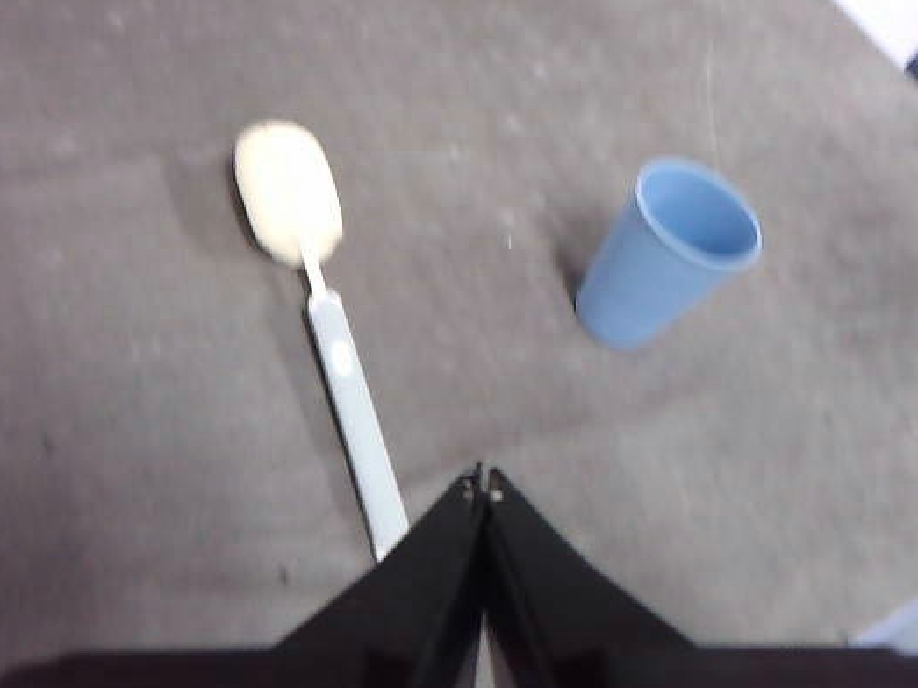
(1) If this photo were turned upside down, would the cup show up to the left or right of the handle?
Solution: left
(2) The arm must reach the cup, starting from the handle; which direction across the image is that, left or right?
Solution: right
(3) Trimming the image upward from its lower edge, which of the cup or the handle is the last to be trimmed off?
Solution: the cup
